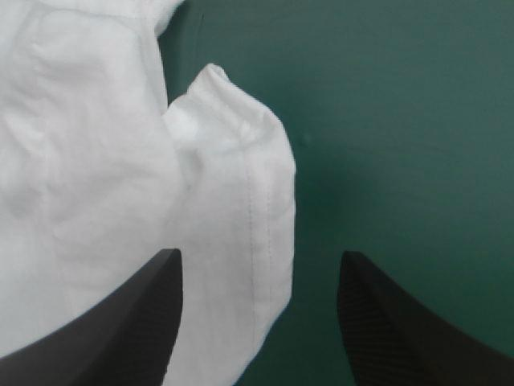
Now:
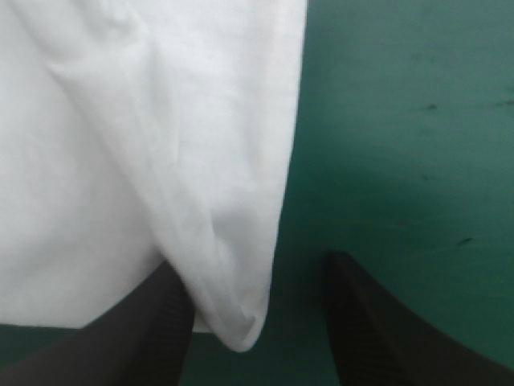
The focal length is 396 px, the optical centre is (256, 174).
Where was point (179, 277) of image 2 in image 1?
on the gripper
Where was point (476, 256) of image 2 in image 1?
out of view
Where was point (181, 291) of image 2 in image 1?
on the gripper
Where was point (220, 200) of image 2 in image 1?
out of view
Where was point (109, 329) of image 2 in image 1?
on the gripper
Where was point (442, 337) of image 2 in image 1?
on the gripper
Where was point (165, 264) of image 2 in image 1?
on the gripper
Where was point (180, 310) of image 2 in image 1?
on the gripper
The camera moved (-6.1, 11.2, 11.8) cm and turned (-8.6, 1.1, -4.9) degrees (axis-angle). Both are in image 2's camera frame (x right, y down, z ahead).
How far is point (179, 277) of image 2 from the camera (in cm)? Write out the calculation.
In image 1: it moves with the camera, so can't triangulate
Depth by eye ~ 10.1 cm
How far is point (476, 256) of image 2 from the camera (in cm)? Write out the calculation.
In image 1: out of view, so can't triangulate
Depth by eye ~ 11.3 cm
